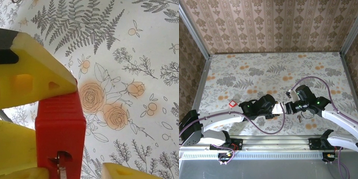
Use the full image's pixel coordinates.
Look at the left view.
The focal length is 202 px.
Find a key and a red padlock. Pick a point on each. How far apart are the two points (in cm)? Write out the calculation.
Key: at (64, 176), depth ≈ 8.5 cm
Red padlock: at (60, 127), depth ≈ 7.9 cm
Difference in the image plane ≈ 2.2 cm
Depth difference = 8.5 − 7.9 = 0.6 cm
Straight-line distance = √(difference in the image plane² + depth difference²) = √(2.2² + 0.6²) = 2.3 cm
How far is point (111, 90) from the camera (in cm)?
23.6
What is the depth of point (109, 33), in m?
0.244
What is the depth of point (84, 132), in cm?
8.1
